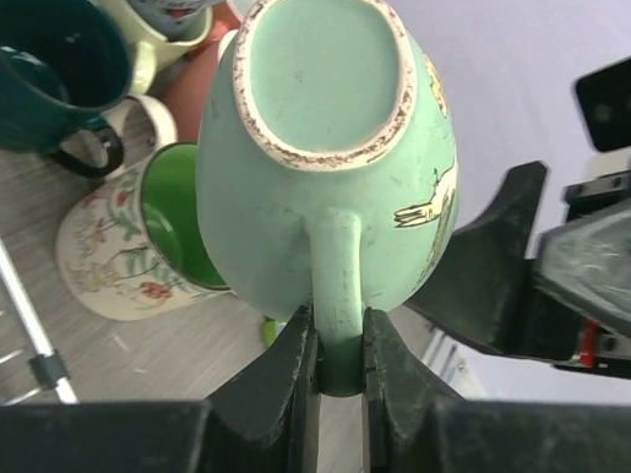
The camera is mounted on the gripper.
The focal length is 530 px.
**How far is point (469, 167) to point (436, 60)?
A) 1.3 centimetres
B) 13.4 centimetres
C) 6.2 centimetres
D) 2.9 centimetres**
B

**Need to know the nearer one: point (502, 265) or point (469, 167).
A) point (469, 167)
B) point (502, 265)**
B

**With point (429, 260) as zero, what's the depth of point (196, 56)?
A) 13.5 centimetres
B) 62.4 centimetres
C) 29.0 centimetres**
C

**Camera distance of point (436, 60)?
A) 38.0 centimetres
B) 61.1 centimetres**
B

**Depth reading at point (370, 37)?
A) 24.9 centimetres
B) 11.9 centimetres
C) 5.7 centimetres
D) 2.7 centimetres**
B

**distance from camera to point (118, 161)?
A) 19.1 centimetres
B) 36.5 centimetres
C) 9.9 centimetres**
B

